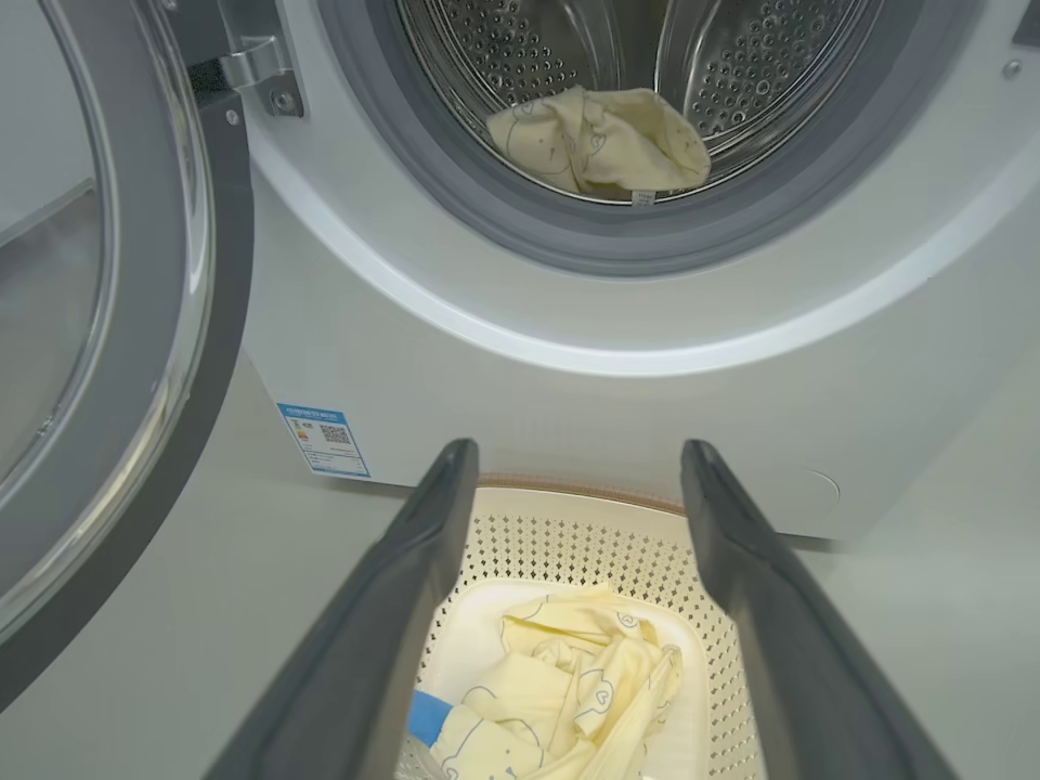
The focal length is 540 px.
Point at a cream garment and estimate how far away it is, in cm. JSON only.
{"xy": [583, 137], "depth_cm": 38.6}
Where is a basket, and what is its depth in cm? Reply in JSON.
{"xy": [554, 543], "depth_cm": 47.1}
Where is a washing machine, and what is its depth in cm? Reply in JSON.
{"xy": [520, 339], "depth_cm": 41.4}
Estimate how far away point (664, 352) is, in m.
0.407
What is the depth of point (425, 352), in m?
0.418
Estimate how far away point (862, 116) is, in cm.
27.9
